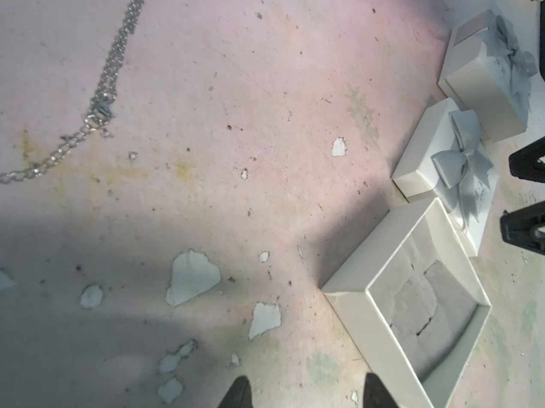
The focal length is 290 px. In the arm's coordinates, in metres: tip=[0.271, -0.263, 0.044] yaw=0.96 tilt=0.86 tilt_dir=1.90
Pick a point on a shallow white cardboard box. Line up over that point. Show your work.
Shallow white cardboard box: pixel (374, 343)
Going straight down, the gripper lands at: (264, 357)
Error right in the picture ≈ 0.047 m
Error up in the picture ≈ 0.002 m
Picture right, in the arm's axes = (cos(yaw), sin(yaw)) = (cos(0.96), sin(0.96)) = (0.574, 0.819)
Picture up, in the arm's axes = (-sin(yaw), cos(yaw)) = (-0.819, 0.574)
Move = error right · picture right + error up · picture up = 0.047 · (0.574, 0.819) + 0.002 · (-0.819, 0.574) = (0.025, 0.040) m
New position = tip + move = (0.271, -0.263) + (0.025, 0.040) = (0.296, -0.223) m
Length of the move = √(0.025² + 0.040²) = 0.047 m
Lined up before moving (within 0.02 m)? 0.047 ≥ 0.02, so no
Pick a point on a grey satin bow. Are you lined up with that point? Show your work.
Grey satin bow: pixel (462, 163)
Going straight down, the gripper lands at: (264, 357)
Error right in the picture ≈ 0.120 m
Error up in the picture ≈ 0.095 m
Picture right, in the arm's axes = (cos(yaw), sin(yaw)) = (cos(0.96), sin(0.96)) = (0.574, 0.819)
Picture up, in the arm's axes = (-sin(yaw), cos(yaw)) = (-0.819, 0.574)
Move = error right · picture right + error up · picture up = 0.120 · (0.574, 0.819) + 0.095 · (-0.819, 0.574) = (-0.009, 0.153) m
New position = tip + move = (0.271, -0.263) + (-0.009, 0.153) = (0.262, -0.110) m
Length of the move = √((-0.009)² + 0.153²) = 0.153 m
Lined up (within 0.02 m)? 0.153 ≥ 0.02, so no
